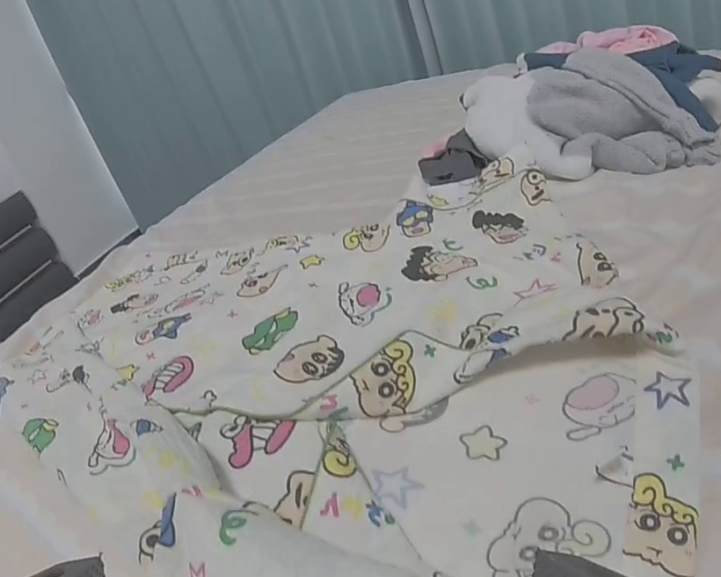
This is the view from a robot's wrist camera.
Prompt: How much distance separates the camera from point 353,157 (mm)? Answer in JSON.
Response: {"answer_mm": 747}

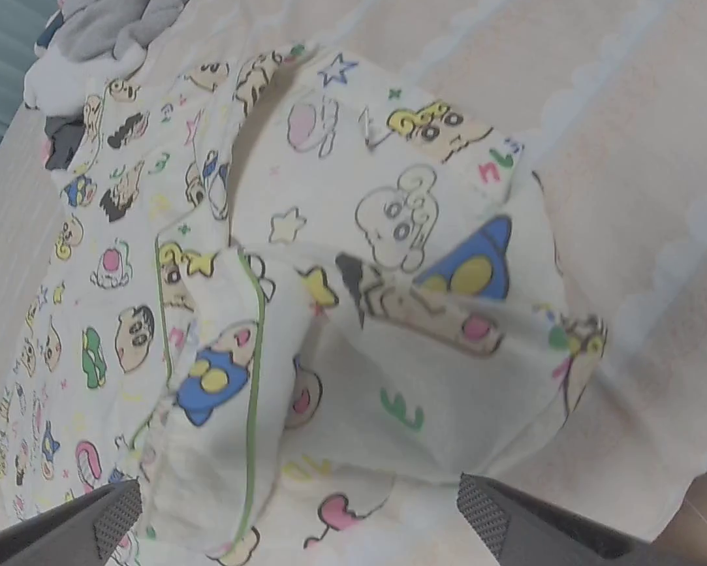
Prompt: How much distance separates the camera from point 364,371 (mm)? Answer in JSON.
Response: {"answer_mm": 122}

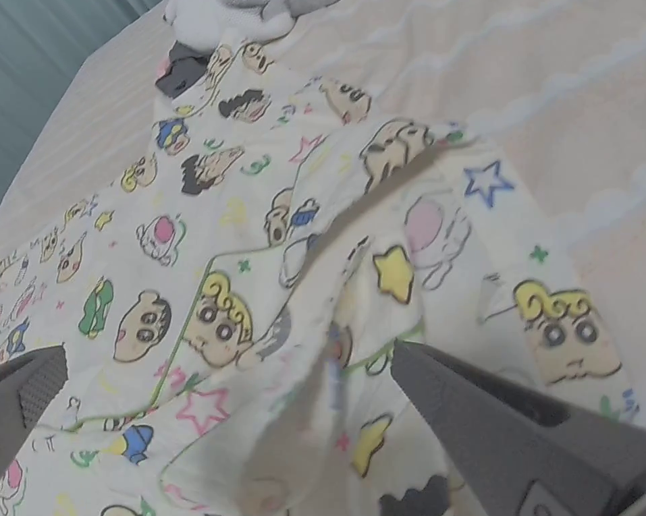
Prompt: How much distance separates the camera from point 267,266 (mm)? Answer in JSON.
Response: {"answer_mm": 194}

